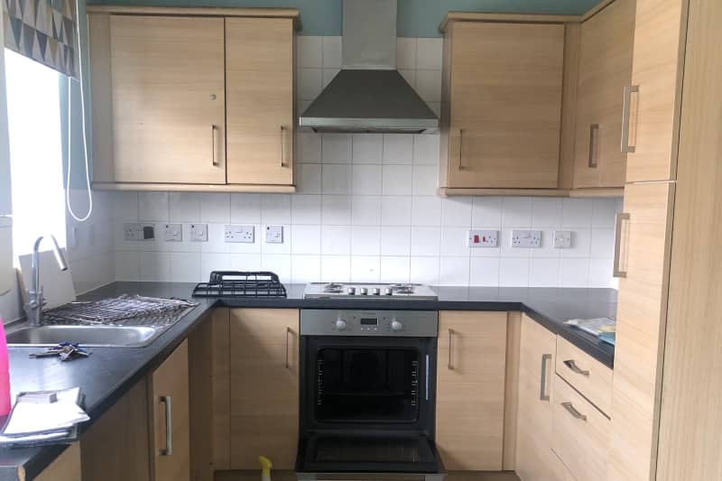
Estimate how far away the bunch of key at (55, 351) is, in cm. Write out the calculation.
Edge pixels: (30, 357), (83, 348)
Actual size ~ 15.2 cm
Size in the image = sqrt((83 - 30)**2 + (357 - 348)**2) = 54 px
Focal length ~ 530 px
Depth = focal length * actual size / size in the image = 530 * 15.2 / 54 = 149.2 cm
